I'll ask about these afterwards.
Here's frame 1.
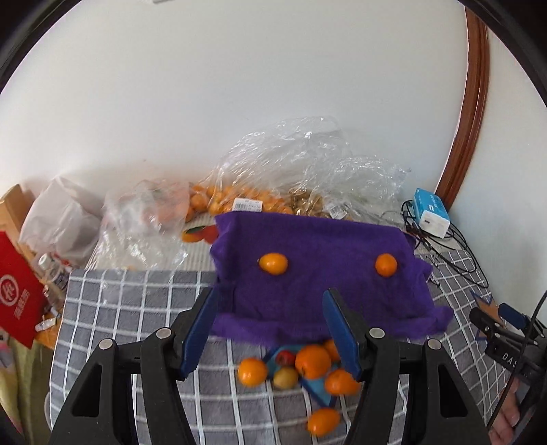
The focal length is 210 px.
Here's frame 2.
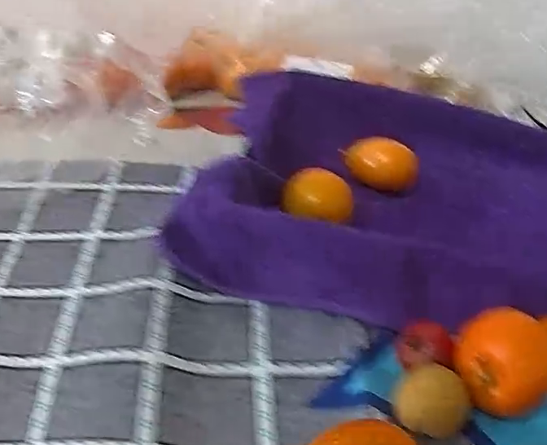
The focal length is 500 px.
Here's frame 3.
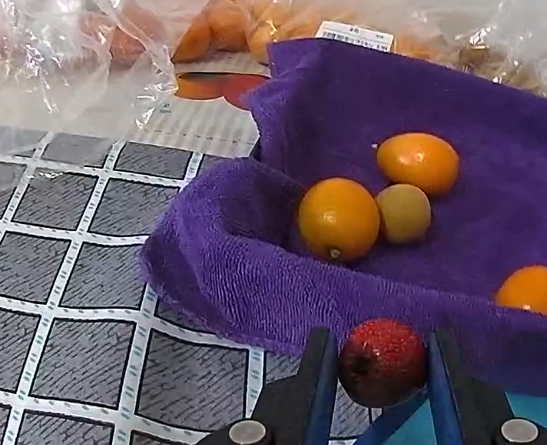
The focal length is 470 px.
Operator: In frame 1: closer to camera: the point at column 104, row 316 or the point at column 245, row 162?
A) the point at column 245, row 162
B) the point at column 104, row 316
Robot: B) the point at column 104, row 316
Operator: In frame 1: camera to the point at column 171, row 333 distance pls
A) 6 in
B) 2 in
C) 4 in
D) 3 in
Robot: D) 3 in
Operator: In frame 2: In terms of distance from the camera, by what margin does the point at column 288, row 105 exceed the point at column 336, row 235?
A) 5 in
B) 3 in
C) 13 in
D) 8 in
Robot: A) 5 in
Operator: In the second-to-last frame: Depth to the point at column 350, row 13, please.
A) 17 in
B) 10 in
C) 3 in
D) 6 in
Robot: A) 17 in
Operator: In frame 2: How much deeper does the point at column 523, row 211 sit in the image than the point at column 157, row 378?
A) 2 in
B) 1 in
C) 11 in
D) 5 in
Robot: D) 5 in
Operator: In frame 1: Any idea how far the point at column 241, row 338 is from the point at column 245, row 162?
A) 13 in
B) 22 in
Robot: A) 13 in
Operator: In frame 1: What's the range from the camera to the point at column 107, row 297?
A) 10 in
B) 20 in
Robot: A) 10 in
